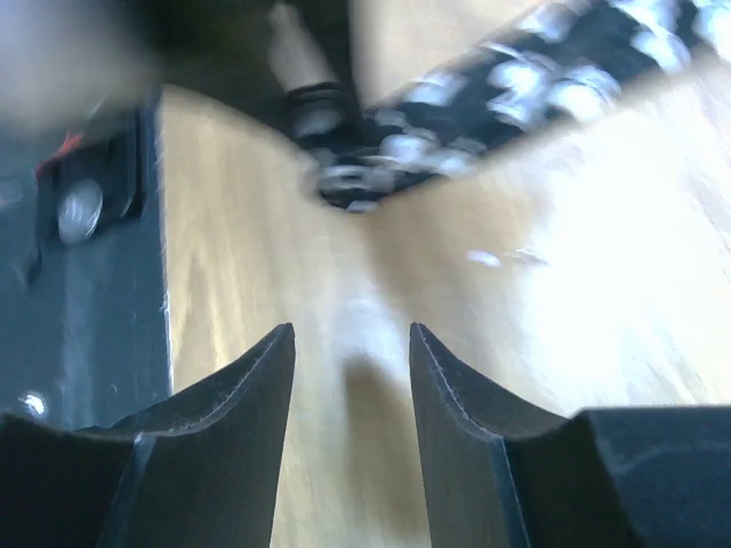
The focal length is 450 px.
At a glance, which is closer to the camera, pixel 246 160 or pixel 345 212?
pixel 345 212

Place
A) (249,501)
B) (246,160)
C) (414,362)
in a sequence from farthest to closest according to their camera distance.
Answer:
1. (246,160)
2. (414,362)
3. (249,501)

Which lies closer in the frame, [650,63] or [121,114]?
[650,63]

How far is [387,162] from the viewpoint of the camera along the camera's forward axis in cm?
18.2

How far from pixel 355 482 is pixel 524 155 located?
142 millimetres

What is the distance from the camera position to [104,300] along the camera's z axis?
23.0cm

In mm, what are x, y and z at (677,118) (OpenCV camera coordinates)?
(115, -59, 165)

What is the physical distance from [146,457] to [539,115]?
178 mm

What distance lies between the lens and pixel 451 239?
0.589 feet

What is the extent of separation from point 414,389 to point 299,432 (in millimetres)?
63

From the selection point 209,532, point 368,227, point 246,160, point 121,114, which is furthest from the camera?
point 121,114

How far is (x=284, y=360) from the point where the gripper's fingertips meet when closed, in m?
0.025

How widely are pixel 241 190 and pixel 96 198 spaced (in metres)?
0.095

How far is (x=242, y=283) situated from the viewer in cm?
20.5

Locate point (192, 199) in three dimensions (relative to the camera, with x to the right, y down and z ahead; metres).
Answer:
(-0.091, -0.040, 0.231)

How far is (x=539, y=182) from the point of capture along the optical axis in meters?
0.175

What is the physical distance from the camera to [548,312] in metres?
0.160

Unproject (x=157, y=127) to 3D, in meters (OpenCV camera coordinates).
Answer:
(-0.122, -0.086, 0.257)

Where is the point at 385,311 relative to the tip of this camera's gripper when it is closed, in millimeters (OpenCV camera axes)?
(13, -6, 31)

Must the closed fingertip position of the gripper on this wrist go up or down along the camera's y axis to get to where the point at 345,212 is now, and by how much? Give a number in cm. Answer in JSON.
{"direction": "up", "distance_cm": 4.8}

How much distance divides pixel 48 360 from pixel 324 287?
0.156 meters

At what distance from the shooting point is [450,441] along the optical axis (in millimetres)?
78

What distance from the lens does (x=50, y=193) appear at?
265 millimetres

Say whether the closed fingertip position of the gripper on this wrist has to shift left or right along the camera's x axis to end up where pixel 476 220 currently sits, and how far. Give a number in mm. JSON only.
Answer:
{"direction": "right", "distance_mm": 49}

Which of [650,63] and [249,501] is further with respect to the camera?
[650,63]

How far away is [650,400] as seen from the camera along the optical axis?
142 mm
